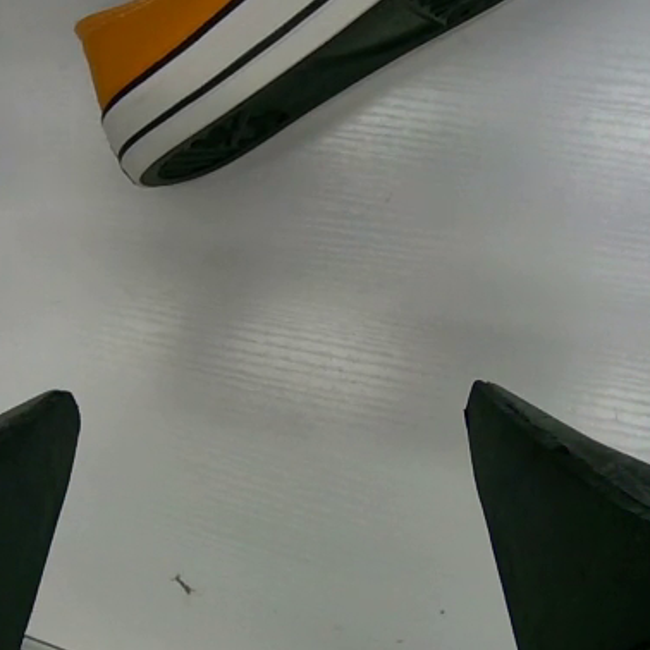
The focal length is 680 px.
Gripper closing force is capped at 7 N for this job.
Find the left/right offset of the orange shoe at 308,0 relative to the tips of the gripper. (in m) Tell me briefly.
Just about 0.010 m to the right.
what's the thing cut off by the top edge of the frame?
an orange shoe
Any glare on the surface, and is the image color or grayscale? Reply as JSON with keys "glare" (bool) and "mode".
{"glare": true, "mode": "color"}
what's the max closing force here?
7 N
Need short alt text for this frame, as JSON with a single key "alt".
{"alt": "Wrist camera view of an orange shoe with a striped white sole on a pale surface, with dark gripper fingers at the lower edges"}
